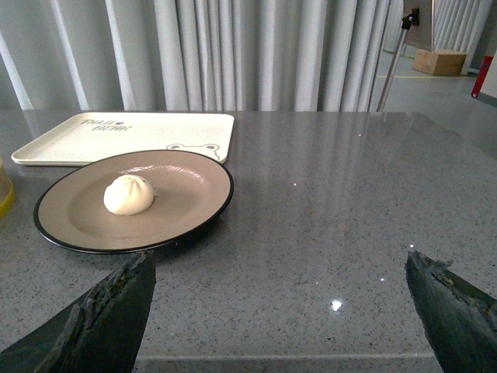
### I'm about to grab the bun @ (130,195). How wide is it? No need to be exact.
My estimate is 6 cm.

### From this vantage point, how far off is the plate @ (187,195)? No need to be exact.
It's roughly 41 cm from the lens.

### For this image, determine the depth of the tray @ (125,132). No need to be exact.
That's 66 cm.

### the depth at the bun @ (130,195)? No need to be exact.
36 cm from the camera.

